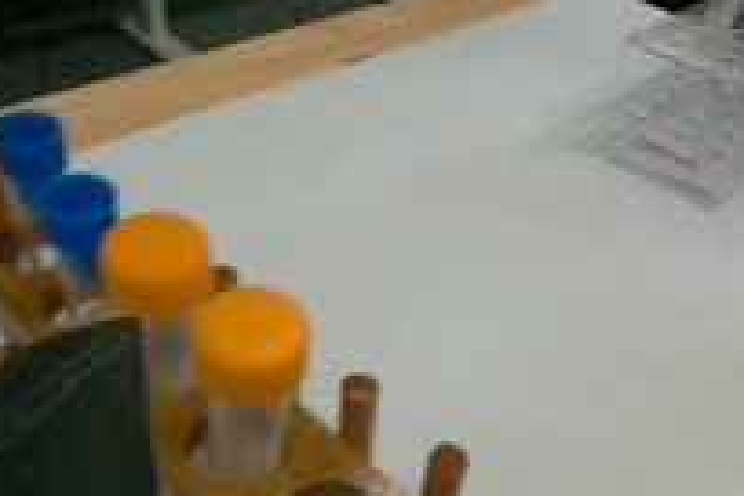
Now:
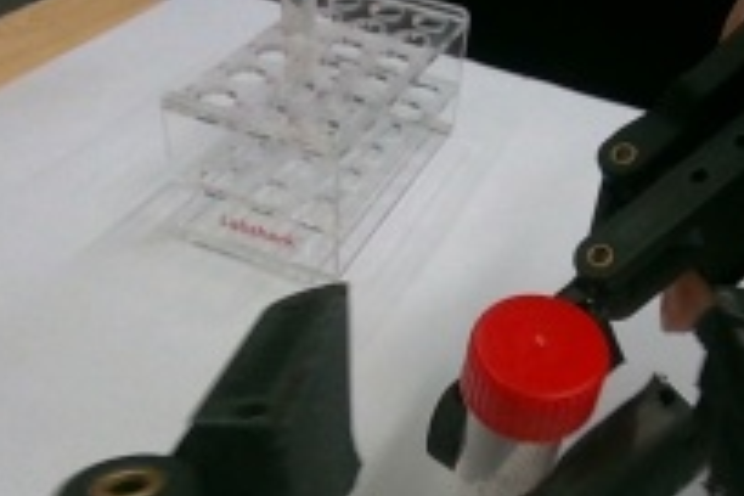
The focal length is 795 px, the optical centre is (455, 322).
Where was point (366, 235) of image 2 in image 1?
[739, 180]
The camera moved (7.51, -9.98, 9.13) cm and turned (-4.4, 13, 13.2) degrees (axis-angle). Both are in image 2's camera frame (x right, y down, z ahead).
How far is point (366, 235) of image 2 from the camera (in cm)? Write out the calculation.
Same point in image 1: (739, 180)
Lens distortion: small
With the camera's turn undone = (739, 180) rotated by (4.4, -13, -13.2) degrees = (508, 85)
Parallax in y = 85 − 235 = -150 px
Pixels from centre = 85 − 322 = -237 px
Depth = (focal length × move down − pixels from centre × move ahead) ÷ parallax = (795 × (-9.98) − (-237) × 9.13) ÷ (-150) = (-7934.1 − (-2163.81)) ÷ (-150) = -5770.29 ÷ (-150) = 38.5 cm
